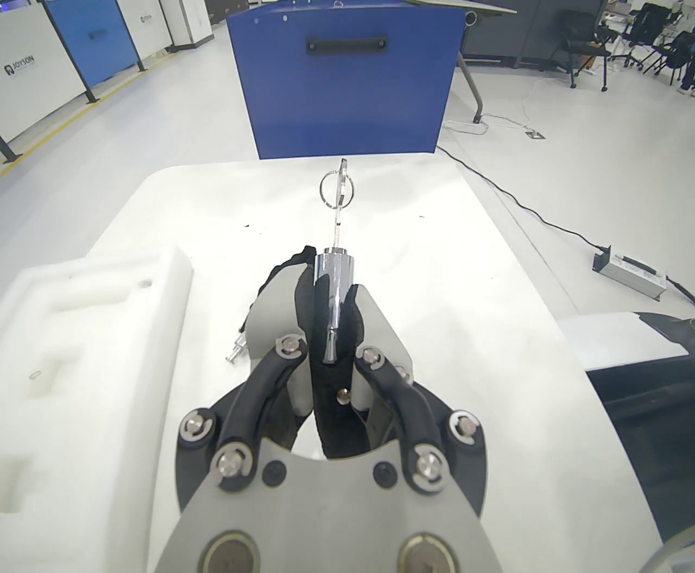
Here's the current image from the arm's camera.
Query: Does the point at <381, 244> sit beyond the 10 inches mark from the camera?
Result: yes
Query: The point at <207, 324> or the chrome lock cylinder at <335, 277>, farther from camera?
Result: the point at <207, 324>
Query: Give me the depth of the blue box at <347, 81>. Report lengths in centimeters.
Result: 46.0 centimeters
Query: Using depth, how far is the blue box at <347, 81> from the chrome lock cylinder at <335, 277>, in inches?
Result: 19.9 inches
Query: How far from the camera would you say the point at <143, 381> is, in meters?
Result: 0.213 meters
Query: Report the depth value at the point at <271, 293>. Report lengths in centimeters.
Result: 11.0 centimeters
